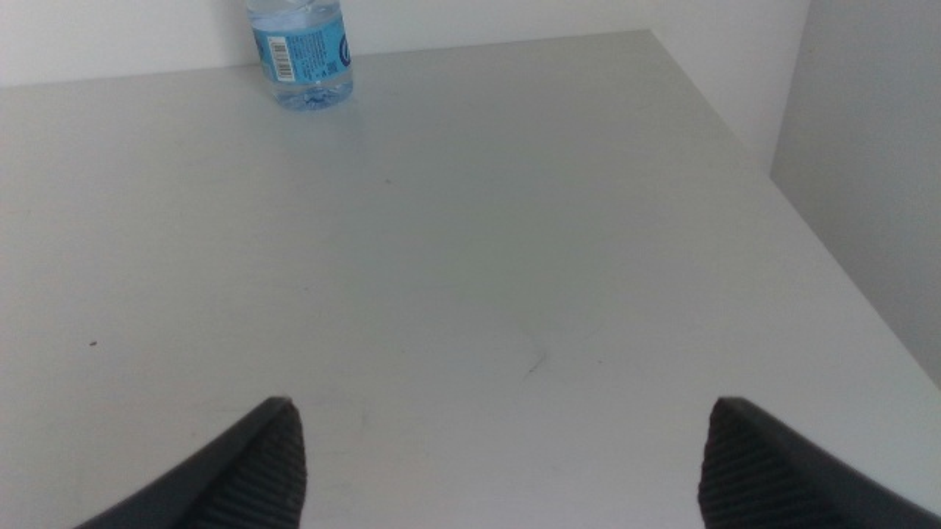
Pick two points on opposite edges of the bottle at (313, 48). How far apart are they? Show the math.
Actual span ~ 6.5 cm
Edges: (261, 59), (346, 42)
Span in the image = sqrt((346 - 261)**2 + (59 - 42)**2) = 87 px
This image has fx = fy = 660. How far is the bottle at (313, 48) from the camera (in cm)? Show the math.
Depth = focal length * actual span / span in the image = 660 * 6.5 / 87 = 49.3 cm
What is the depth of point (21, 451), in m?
0.28
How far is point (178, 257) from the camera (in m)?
0.38
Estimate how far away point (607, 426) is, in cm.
26.7
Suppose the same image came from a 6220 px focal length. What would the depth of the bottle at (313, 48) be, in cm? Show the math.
Depth = focal length * actual span / span in the image = 6220 * 6.5 / 87 = 464.7 cm
